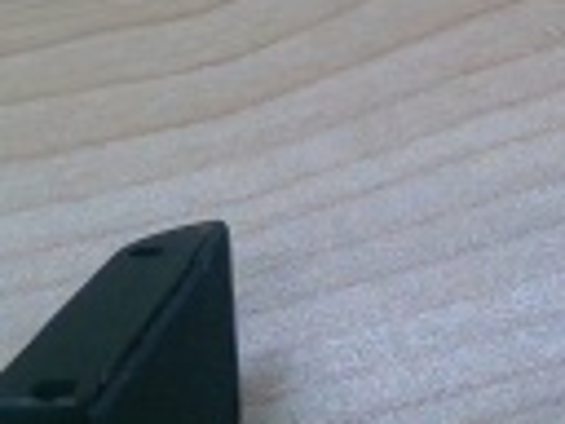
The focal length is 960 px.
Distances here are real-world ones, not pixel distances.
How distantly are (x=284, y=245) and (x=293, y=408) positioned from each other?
0.83 inches

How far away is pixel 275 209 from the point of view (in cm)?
12.3

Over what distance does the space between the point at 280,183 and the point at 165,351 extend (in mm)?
50

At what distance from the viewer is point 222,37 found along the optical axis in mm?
138

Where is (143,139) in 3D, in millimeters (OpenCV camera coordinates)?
(-18, -9, 131)

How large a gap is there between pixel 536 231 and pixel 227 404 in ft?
0.14

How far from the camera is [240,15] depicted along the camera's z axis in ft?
0.46

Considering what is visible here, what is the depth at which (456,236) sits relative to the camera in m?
0.12

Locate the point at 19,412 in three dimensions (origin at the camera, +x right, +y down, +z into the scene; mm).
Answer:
(-17, 14, 68)

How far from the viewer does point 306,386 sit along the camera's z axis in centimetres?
11.1

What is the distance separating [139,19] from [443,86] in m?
0.04

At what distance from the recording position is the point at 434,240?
0.12 metres

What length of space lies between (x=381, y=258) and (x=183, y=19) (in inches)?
1.86

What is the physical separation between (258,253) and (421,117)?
2.9cm

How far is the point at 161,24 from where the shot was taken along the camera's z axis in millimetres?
140

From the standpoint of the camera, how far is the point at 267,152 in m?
0.13

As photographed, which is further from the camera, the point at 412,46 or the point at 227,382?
the point at 412,46

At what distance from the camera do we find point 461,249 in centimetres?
11.7

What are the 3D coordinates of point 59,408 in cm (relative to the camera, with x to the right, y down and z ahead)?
(-1.5, 1.3, 6.8)
